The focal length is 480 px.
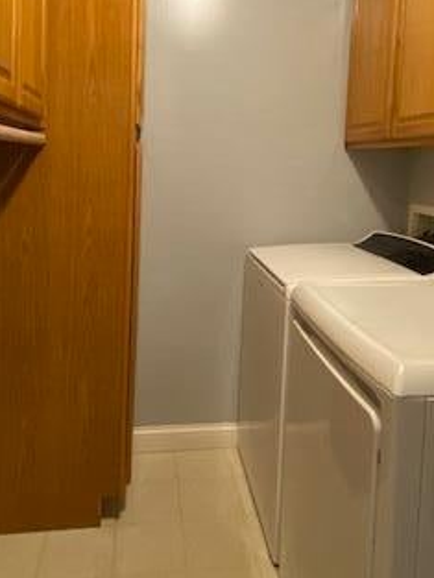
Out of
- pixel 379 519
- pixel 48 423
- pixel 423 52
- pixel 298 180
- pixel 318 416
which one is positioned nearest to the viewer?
pixel 379 519

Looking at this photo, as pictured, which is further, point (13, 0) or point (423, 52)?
point (423, 52)

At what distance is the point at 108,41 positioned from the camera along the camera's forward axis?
1.43 m

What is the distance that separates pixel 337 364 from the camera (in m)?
1.09

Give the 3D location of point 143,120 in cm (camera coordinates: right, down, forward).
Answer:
(-30, -69, 183)

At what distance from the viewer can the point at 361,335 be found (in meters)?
0.96

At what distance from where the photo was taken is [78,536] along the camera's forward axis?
1.85 metres

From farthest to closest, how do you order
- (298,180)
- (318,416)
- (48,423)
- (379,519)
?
(298,180) → (48,423) → (318,416) → (379,519)

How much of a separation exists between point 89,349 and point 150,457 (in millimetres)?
782

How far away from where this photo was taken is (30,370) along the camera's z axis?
1708mm

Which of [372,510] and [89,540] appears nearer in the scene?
[372,510]

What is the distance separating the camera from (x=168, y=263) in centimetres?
214

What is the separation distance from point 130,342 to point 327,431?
2.97ft

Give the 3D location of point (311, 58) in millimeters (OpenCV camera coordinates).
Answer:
(426, -1050, 1986)

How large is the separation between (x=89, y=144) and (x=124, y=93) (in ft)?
0.67

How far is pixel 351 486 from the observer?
1002 mm

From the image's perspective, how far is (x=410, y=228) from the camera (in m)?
2.19

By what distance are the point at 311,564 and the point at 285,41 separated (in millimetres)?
1862

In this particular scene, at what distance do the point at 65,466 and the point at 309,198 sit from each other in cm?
143

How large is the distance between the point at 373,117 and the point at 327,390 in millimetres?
1193

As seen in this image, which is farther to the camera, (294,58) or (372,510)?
(294,58)

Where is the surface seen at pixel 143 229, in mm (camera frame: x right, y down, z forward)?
(-322, -280, 2093)

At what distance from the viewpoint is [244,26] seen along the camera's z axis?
1.91 metres
